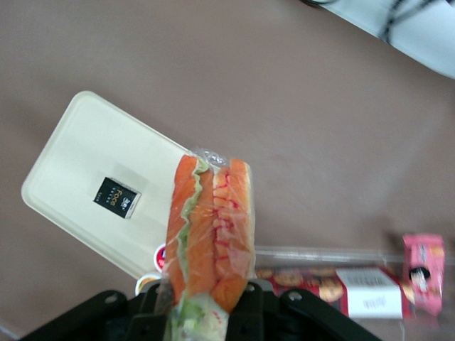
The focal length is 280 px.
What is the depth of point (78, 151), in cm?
55.7
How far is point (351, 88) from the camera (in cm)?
51.4
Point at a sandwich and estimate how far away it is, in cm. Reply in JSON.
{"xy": [209, 266], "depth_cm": 11.1}
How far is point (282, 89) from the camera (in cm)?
52.6
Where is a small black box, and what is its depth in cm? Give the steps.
Pixel: (116, 197)
Endpoints: (99, 188), (133, 206)
Apparent size = √((133 - 99)² + (206 - 188)²) = 38 px
True size ≈ 7.4 cm
Distance = focal length × true size / apparent size = 280 × 7.4 / 38 = 54.5 cm
